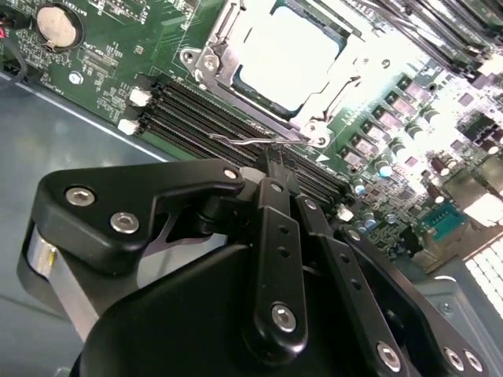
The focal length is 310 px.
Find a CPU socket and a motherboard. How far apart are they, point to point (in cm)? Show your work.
CPU socket: at (278, 59), depth ≈ 16.4 cm
Motherboard: at (378, 93), depth ≈ 18.0 cm
Difference in the image plane ≈ 6.1 cm
Depth difference = 18.0 - 16.4 = 1.6 cm
Distance = √(difference in the image plane² + depth difference²) = √(6.1² + 1.6²) = 6.3 cm
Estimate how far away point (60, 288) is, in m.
0.071
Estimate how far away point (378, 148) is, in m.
0.198
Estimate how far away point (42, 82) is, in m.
0.186
